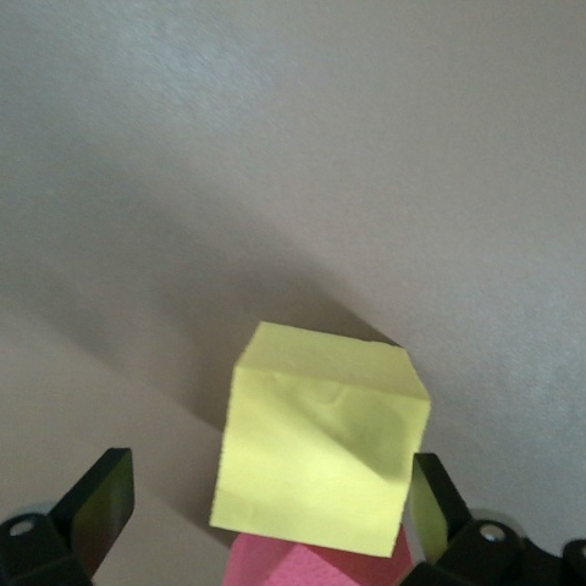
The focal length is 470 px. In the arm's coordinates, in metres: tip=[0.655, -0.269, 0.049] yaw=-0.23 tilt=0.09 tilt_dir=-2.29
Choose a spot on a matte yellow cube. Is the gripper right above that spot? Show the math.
Matte yellow cube: pixel (330, 409)
Spot straight below the gripper: (273, 477)
Error right in the picture ~ 0.019 m
Error up in the picture ~ 0.027 m
Picture right, in the arm's axes = (cos(yaw), sin(yaw)) = (cos(-0.23), sin(-0.23)) = (0.974, -0.228)
Picture up, in the arm's axes = (-sin(yaw), cos(yaw)) = (0.228, 0.974)
Move = error right * picture right + error up * picture up = 0.019 * (0.974, -0.228) + 0.027 * (0.228, 0.974) = (0.025, 0.022) m
New position = tip + move = (0.655, -0.269) + (0.025, 0.022) = (0.680, -0.247) m
Distance to move = sqrt(0.025**2 + 0.022**2) = 0.033 m
Lined up (within 0.02 m)? 0.033 >= 0.02, so no
